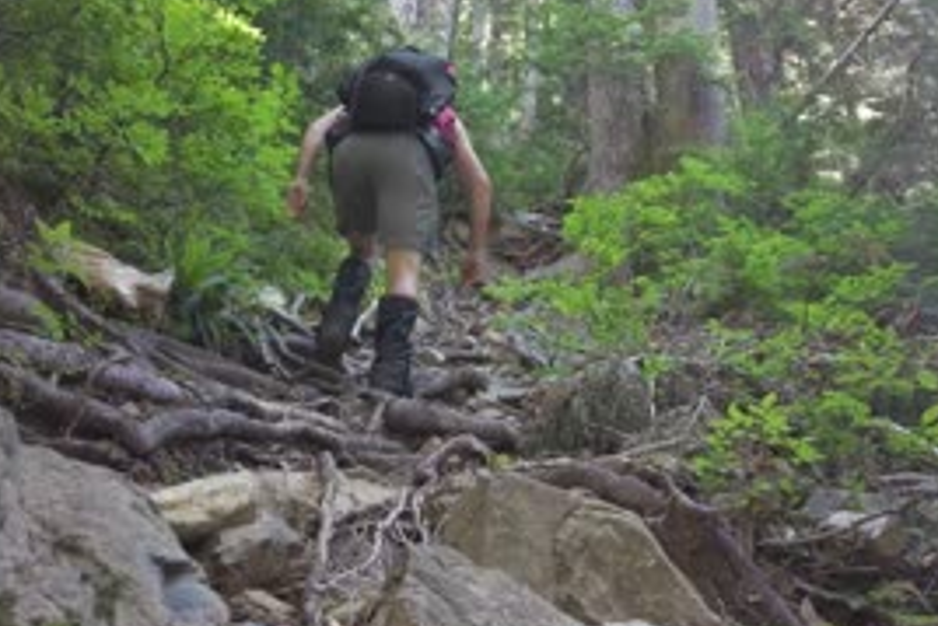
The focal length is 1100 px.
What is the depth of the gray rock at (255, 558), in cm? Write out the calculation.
Opposite edges: (202, 553), (306, 553)
Real size ≈ 26.1 cm
Size in pixels = 306 − 202 = 104 px
Distance from the camera = focal length × real size / size in pixels = 1100 × 26.1 / 104 = 276.1 cm
